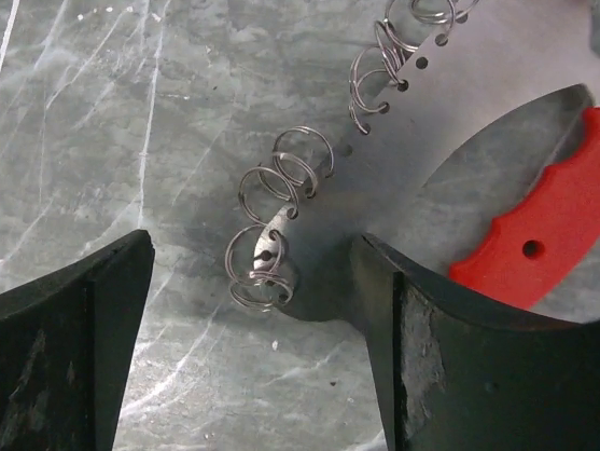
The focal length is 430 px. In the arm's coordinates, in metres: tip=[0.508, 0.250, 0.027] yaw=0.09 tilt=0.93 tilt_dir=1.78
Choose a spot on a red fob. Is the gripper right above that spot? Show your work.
Red fob: at (539, 235)
Where the gripper would land: (264, 234)
Error right in the image ≈ 0.097 m
Error up in the image ≈ 0.001 m
Image right, in the arm's axes = (cos(yaw), sin(yaw)) = (cos(0.09), sin(0.09)) = (0.996, 0.090)
Image up, in the arm's axes = (-sin(yaw), cos(yaw)) = (-0.090, 0.996)
Move = error right · image right + error up · image up = 0.097 · (0.996, 0.090) + 0.001 · (-0.090, 0.996) = (0.097, 0.010) m
New position = tip + move = (0.508, 0.250) + (0.097, 0.010) = (0.605, 0.260) m
Distance to move = √(0.097² + 0.010²) = 0.098 m
Lined up (within 0.02 m)? 0.098 ≥ 0.02, so no
